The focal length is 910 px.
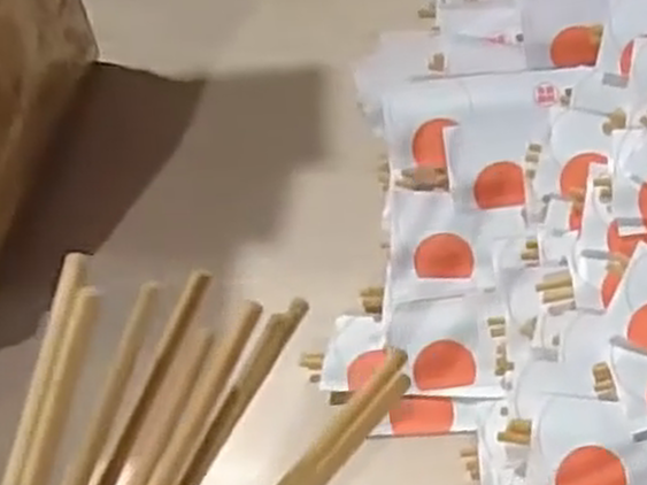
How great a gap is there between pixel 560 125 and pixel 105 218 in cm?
26.4

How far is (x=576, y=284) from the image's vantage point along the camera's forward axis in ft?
1.377

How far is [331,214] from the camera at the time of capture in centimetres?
54.3

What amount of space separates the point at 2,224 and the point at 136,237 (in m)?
0.061

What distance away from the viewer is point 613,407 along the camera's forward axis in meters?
0.391

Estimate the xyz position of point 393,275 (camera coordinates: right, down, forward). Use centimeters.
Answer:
(3.8, 1.7, 48.1)

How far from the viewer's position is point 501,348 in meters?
0.439

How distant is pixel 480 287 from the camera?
465 mm

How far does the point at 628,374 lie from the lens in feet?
1.282

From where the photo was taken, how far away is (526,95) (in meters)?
0.467

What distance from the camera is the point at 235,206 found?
553mm

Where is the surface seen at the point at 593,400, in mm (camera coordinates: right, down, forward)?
(119, 71, 395)

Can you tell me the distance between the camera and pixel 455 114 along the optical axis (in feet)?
1.547

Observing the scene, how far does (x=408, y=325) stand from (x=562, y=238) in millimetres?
89

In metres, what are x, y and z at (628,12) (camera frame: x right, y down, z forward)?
(0.154, -0.118, 0.442)

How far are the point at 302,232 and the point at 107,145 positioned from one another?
0.430 feet
